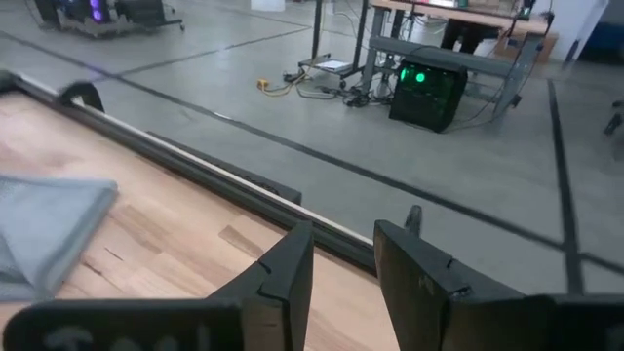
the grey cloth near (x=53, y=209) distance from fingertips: 14.1 inches.
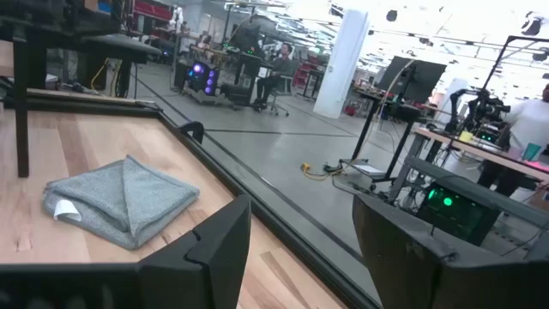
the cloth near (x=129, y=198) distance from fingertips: 13.0 inches.
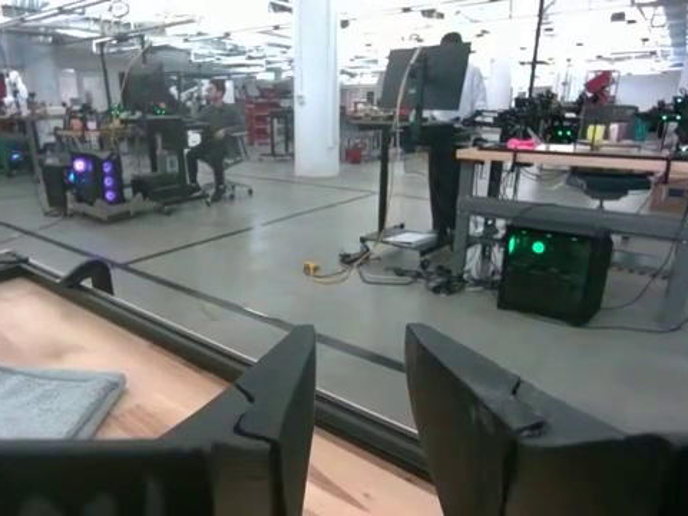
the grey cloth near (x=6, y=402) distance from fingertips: 15.6 inches.
